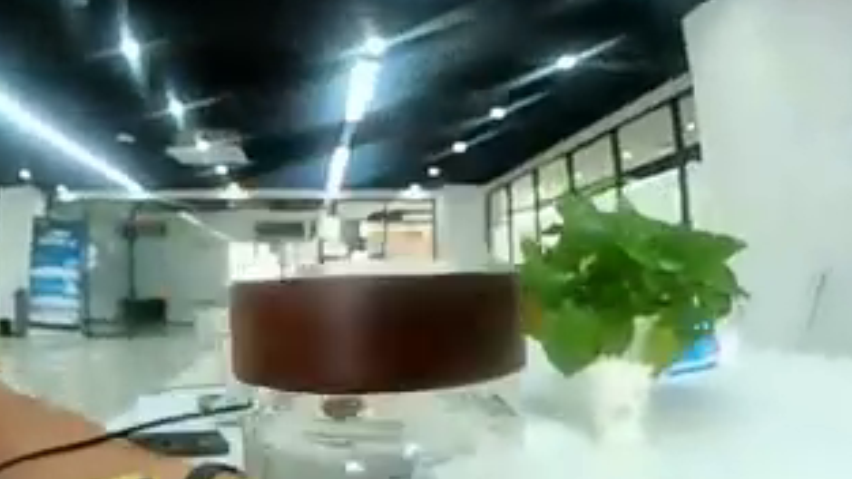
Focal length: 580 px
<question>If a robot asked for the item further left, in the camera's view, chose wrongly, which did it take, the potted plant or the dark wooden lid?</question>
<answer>the potted plant</answer>
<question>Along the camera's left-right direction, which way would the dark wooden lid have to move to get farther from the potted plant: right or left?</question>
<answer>left</answer>
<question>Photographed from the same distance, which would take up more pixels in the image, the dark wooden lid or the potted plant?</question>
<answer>the potted plant</answer>
